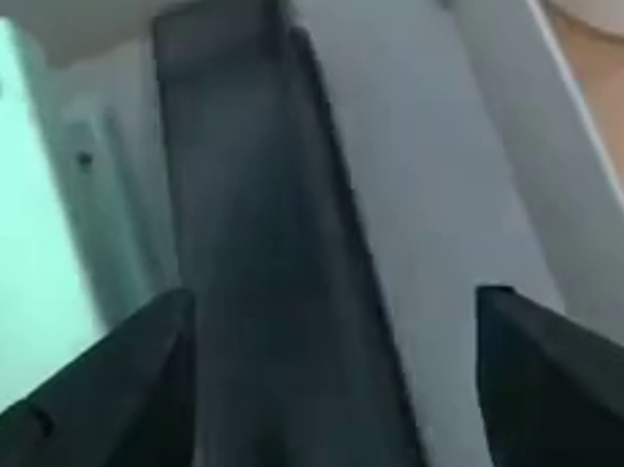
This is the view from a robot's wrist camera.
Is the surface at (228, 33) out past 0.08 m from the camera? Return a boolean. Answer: True
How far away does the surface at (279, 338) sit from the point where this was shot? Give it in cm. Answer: 14.0 cm.
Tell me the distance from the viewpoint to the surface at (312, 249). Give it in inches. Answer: Maybe 5.8 in.
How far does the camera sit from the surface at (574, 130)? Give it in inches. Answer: Looks like 5.6 in.
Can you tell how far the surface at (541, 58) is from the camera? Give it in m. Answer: About 0.149 m.
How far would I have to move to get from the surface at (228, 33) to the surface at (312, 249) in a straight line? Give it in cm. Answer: Close to 5.4 cm.
